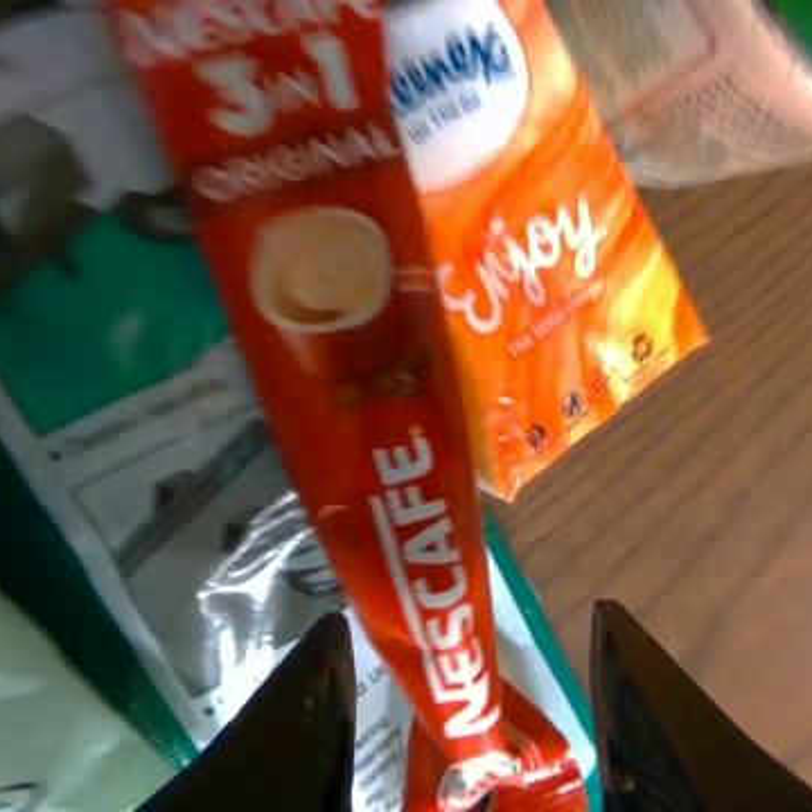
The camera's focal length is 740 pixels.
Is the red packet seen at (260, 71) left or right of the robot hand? Relative to the gripper, the red packet seen at (260, 71) is on the left.
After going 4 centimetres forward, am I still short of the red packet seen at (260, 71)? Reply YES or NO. NO
